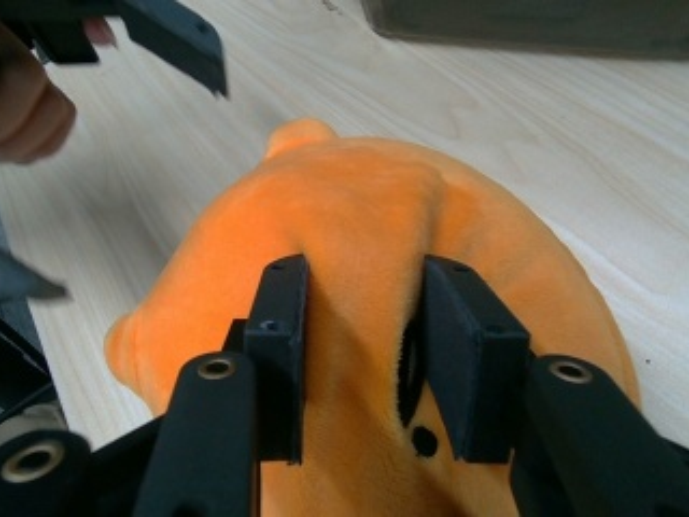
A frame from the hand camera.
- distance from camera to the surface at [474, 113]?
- 0.25m
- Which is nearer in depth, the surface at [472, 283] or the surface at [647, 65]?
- The surface at [472, 283]
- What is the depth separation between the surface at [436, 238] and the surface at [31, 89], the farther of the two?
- 0.06m
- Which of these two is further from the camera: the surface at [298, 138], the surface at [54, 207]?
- The surface at [54, 207]
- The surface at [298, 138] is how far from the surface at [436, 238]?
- 0.07m
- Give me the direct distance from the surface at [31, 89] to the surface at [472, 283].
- 0.18m
